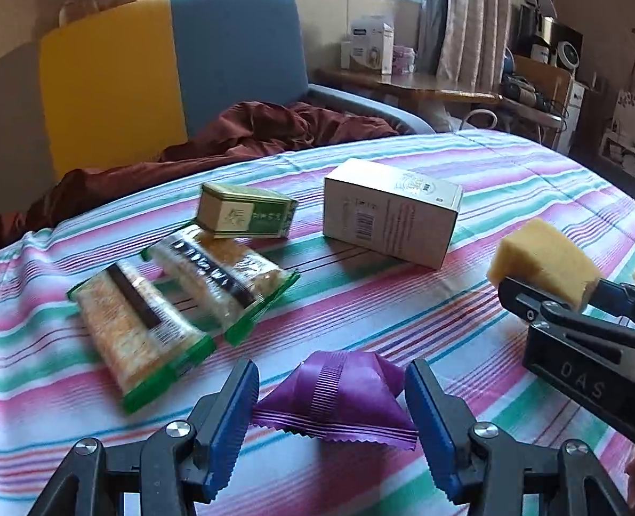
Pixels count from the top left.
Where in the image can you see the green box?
(244, 211)
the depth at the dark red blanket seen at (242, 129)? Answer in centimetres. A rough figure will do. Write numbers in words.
fifty-one centimetres
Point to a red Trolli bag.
no red Trolli bag in this image
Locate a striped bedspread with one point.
(524, 172)
